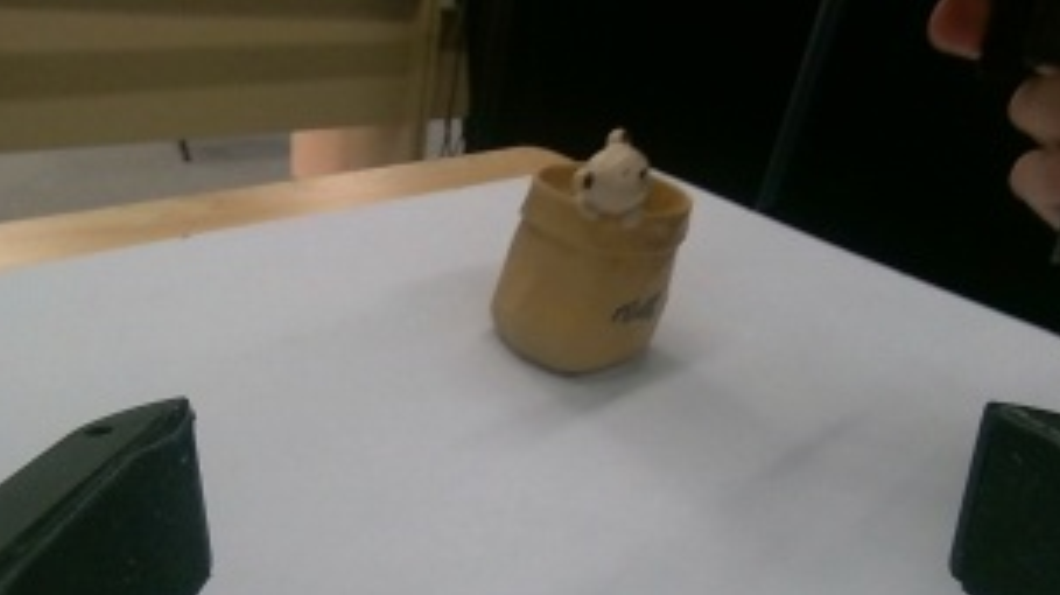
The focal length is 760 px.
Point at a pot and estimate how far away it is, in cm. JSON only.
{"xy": [592, 274], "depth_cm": 31.9}
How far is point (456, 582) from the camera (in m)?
0.236
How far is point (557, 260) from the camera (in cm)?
32.3
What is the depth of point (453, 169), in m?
0.613
